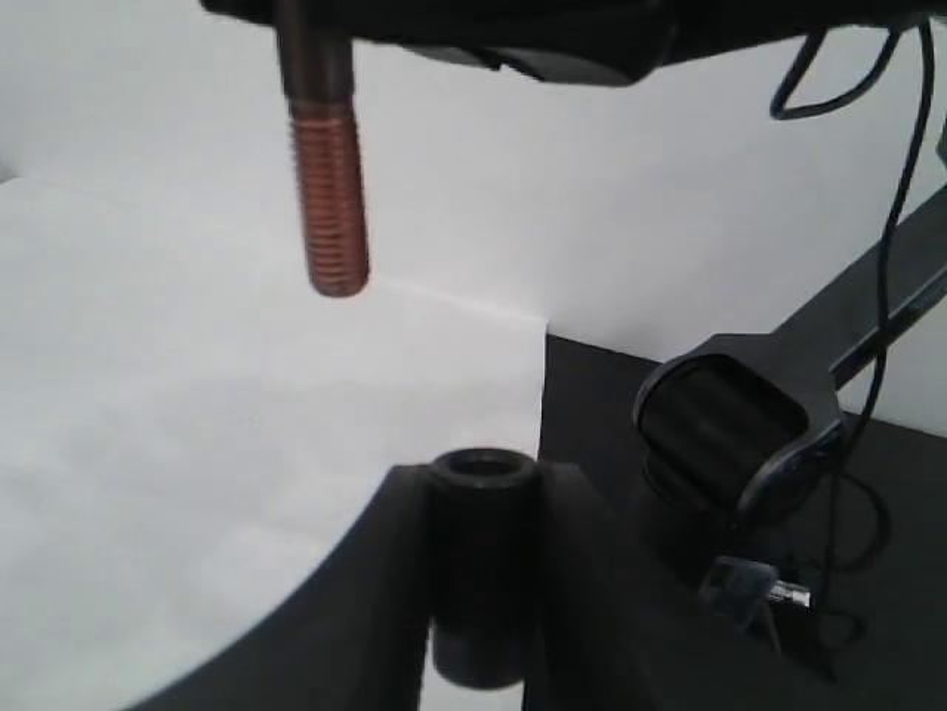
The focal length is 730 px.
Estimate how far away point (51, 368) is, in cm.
53.6
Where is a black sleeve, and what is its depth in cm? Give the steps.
Position in the image: (481, 579)
Endpoints: (434, 568), (536, 568)
Apparent span = 536 − 434 = 102 px
Physical span ≈ 1.5 cm
Depth = focal length × physical span / apparent span = 730 × 1.5 / 102 = 10.7 cm
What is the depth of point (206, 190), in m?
0.74
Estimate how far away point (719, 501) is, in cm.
39.4
